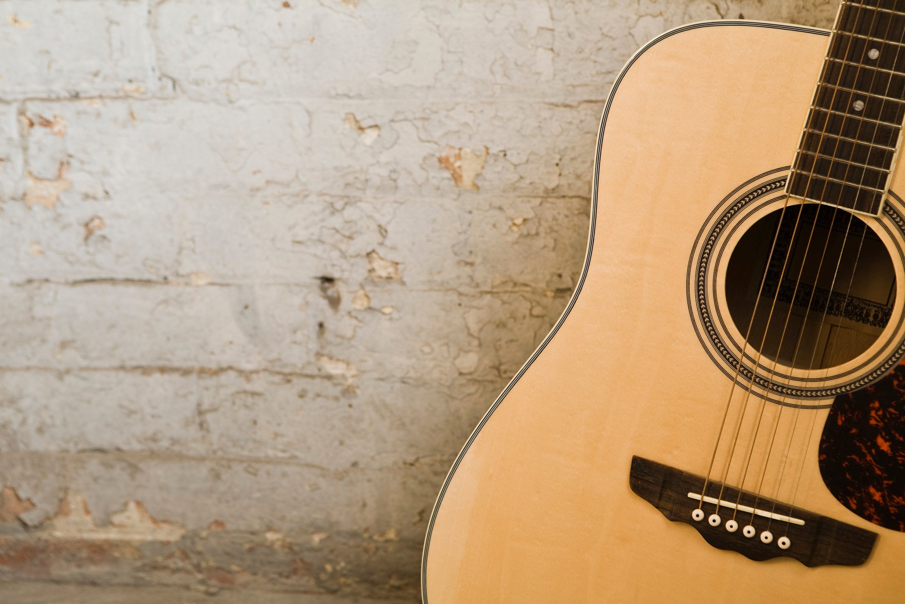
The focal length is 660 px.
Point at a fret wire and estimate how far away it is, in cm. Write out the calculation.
Pixel: (839, 181)
Endpoints: (792, 169), (884, 192)
Span in pixels = sqrt((884 - 792)**2 + (192 - 169)**2) = 95 px
Physical span ~ 5.3 cm
Depth = focal length * physical span / span in pixels = 660 * 5.3 / 95 = 36.8 cm
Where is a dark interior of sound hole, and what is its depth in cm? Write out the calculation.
Pixel: (820, 291)
Endpoints: (726, 274), (894, 298)
Span in pixels = sqrt((894 - 726)**2 + (298 - 274)**2) = 170 px
Physical span ~ 11.0 cm
Depth = focal length * physical span / span in pixels = 660 * 11.0 / 170 = 42.7 cm
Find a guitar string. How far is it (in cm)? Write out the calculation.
Pixel: (741, 358)
Endpoints: (698, 507), (787, 198)
Span in pixels = sqrt((787 - 698)**2 + (507 - 198)**2) = 322 px
Physical span ~ 18.7 cm
Depth = focal length * physical span / span in pixels = 660 * 18.7 / 322 = 38.3 cm
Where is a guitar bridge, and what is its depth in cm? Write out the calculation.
Pixel: (754, 517)
Endpoints: (629, 481), (866, 557)
Span in pixels = sqrt((866 - 629)**2 + (557 - 481)**2) = 249 px
Physical span ~ 14.1 cm
Depth = focal length * physical span / span in pixels = 660 * 14.1 / 249 = 37.4 cm
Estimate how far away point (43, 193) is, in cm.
53.9
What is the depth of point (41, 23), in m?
0.51
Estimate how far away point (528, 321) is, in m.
0.54
